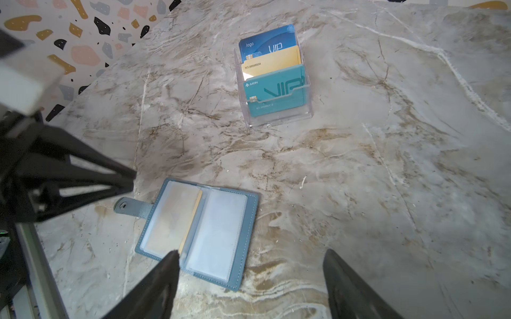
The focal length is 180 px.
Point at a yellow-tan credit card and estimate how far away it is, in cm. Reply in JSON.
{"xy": [284, 58], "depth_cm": 26.7}
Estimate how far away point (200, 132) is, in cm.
31.7
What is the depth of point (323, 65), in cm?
31.7
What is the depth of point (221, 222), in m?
0.228
